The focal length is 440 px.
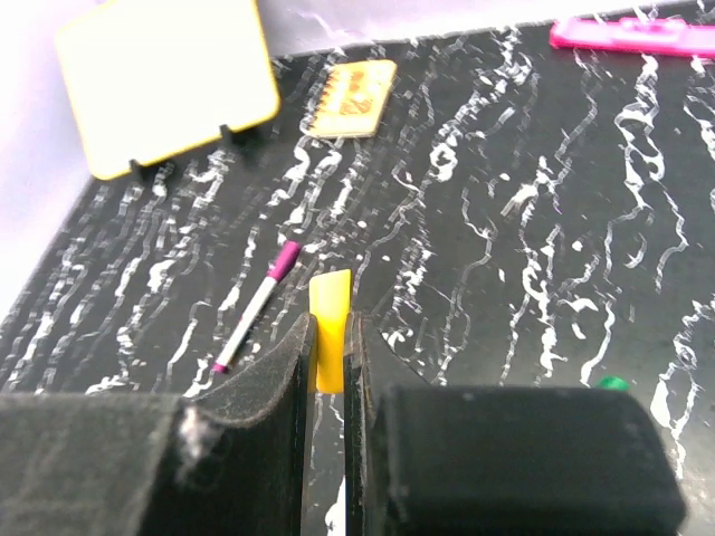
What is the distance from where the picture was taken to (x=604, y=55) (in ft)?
1.299

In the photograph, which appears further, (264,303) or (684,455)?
(264,303)

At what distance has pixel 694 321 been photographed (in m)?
0.278

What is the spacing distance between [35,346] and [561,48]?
689 mm

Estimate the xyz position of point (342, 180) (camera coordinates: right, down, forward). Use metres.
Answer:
(-0.017, -0.096, 0.459)

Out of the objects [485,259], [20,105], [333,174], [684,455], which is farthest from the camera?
[20,105]

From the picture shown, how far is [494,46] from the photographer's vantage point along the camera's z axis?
0.457 meters

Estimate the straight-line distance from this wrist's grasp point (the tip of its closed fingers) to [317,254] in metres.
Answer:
0.283

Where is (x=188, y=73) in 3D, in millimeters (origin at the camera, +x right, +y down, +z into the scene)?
(-213, -249, 545)

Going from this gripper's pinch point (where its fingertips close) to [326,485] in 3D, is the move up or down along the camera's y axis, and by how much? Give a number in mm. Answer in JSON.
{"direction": "down", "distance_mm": 142}

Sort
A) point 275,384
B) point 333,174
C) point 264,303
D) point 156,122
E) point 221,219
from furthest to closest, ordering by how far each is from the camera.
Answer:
1. point 156,122
2. point 221,219
3. point 333,174
4. point 264,303
5. point 275,384

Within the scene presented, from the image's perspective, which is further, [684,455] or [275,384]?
[684,455]

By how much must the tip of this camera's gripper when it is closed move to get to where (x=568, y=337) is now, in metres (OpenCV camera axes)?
(0.154, 0.029, 0.155)

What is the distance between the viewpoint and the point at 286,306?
0.415 meters

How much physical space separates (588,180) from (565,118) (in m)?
0.070

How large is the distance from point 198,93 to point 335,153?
0.208 meters

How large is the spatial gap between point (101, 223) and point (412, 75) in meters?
0.464

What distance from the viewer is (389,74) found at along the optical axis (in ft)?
1.616

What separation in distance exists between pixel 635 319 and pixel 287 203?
0.337 meters

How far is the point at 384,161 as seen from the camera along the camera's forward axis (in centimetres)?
44.7

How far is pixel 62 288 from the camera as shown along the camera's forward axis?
580 mm

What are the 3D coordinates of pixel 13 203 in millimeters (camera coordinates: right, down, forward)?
(-492, -98, 620)

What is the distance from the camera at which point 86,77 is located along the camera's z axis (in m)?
0.593

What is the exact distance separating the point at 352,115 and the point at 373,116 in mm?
26

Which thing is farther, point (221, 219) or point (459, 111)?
point (221, 219)

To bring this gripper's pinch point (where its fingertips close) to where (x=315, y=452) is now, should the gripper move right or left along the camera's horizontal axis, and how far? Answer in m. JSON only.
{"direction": "left", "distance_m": 0.025}

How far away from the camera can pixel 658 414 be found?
0.265 m
